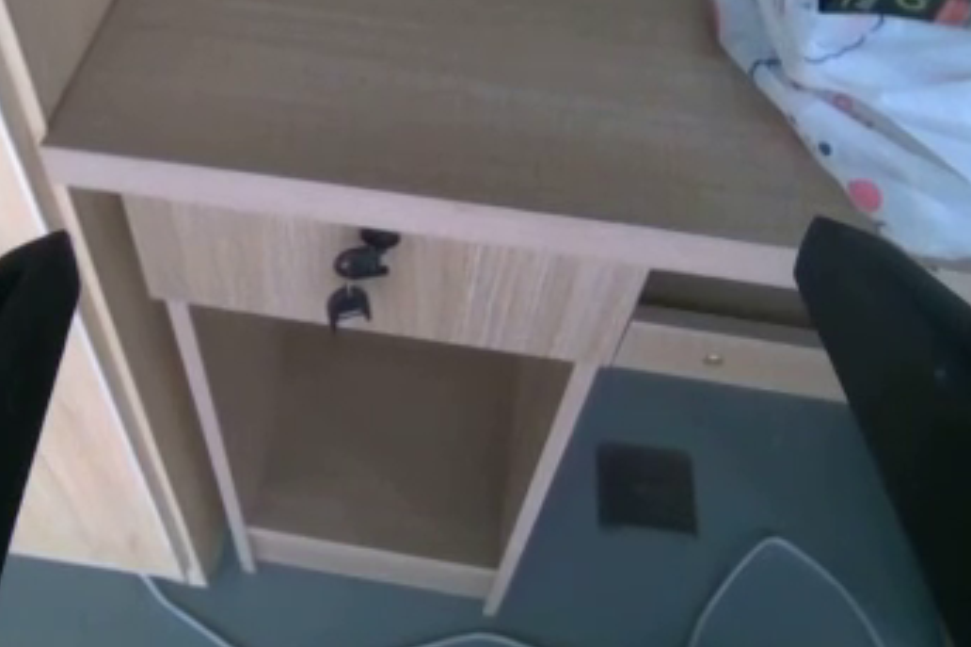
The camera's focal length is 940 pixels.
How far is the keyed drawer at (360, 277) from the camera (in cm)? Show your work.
Actual size ≈ 28.4 cm
Opposite edges: (135, 245), (627, 317)
Size in the image = sqrt((627 - 135)^2 + (317 - 245)^2) = 497 px
Distance = focal length * actual size / size in the image = 940 * 28.4 / 497 = 53.7 cm
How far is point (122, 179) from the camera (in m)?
0.481
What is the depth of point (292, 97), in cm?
49.8
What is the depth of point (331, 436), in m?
0.987
